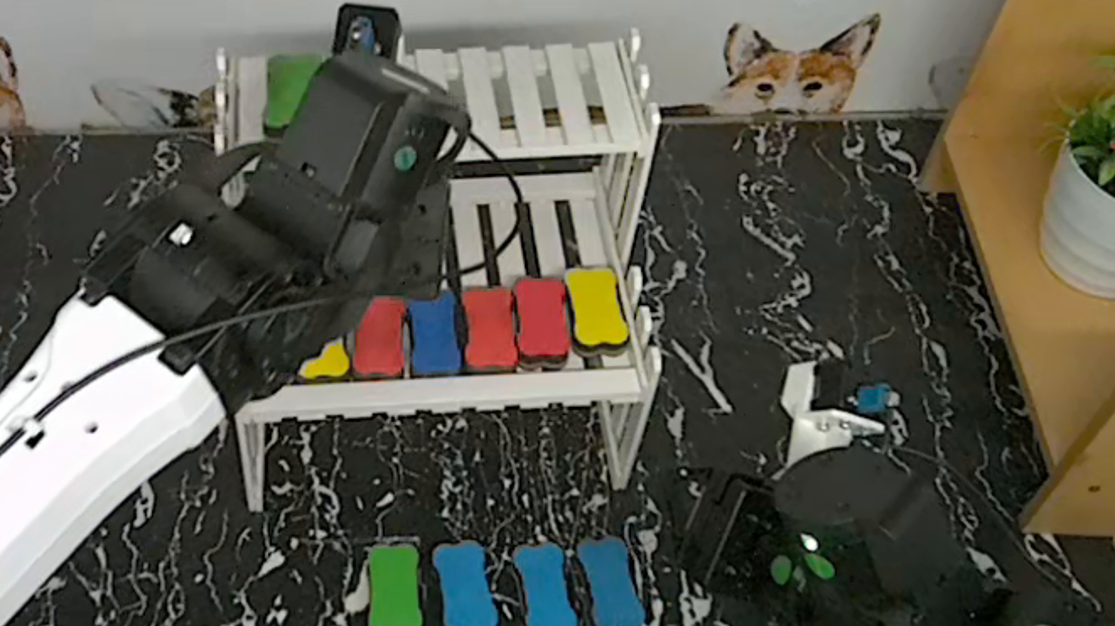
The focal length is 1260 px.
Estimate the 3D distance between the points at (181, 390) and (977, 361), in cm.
83.3
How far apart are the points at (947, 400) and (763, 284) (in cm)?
17.7
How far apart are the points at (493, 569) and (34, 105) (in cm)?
65.4
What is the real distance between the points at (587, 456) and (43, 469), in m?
0.631
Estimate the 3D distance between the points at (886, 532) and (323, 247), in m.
0.286
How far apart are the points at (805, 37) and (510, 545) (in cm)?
59.1
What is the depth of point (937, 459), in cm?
100.8
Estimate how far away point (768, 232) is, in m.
1.159
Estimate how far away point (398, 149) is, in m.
0.534
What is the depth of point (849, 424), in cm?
69.8
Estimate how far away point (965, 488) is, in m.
0.991
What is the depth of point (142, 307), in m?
0.482
